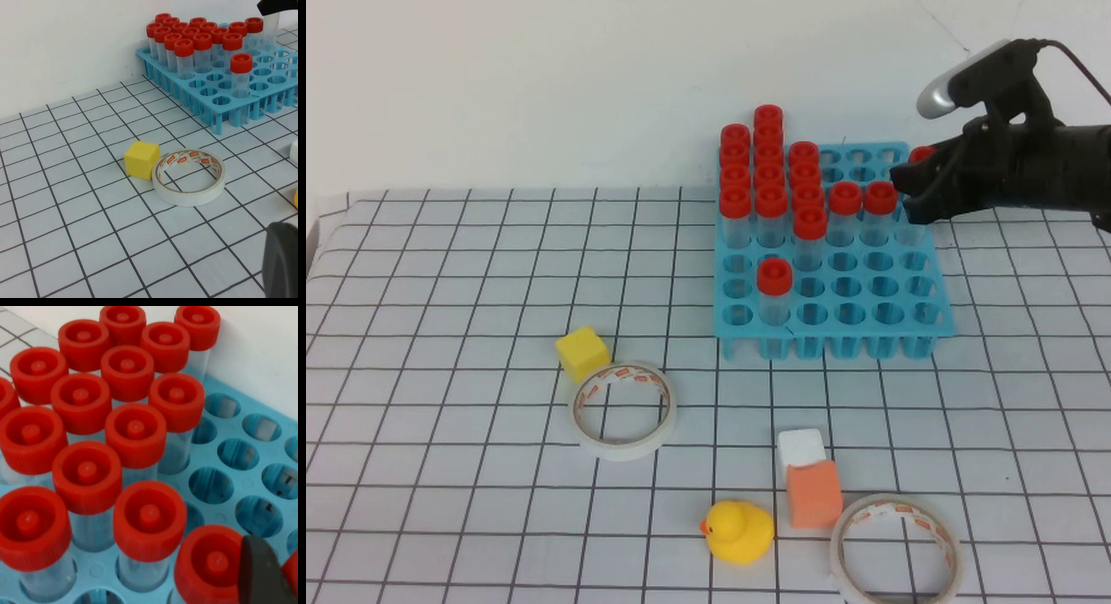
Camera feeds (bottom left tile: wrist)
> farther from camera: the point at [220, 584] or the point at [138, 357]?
The point at [138, 357] is deeper.
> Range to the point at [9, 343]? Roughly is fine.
Maybe 37 centimeters.
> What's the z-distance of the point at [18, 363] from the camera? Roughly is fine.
The point at [18, 363] sits about 17 centimeters away.
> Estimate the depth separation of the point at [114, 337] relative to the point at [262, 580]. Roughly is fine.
12 centimeters behind.
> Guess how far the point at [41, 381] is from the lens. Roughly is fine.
Roughly 17 centimeters from the viewpoint.
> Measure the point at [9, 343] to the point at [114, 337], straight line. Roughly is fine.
They're about 21 centimeters apart.
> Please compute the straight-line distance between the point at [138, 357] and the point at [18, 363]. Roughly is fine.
approx 5 centimeters
